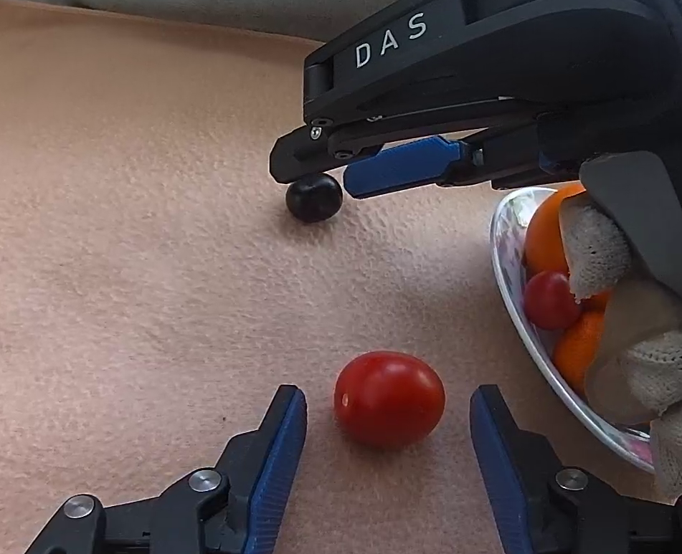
Tell which is farther away: the peach blanket @ column 39, row 272 or the small red tomato @ column 550, row 301.
Answer: The small red tomato is deeper.
Tell which is farther away: the plate @ column 569, row 393 or the smaller orange fruit @ column 581, row 347.
Answer: The smaller orange fruit is deeper.
Tell which is farther away: the surface at column 411, row 411 or the surface at column 322, row 163.
Answer: The surface at column 322, row 163 is deeper.
Tell which is farther away: the surface at column 99, row 398 or the surface at column 543, row 67.
Answer: The surface at column 99, row 398 is deeper.
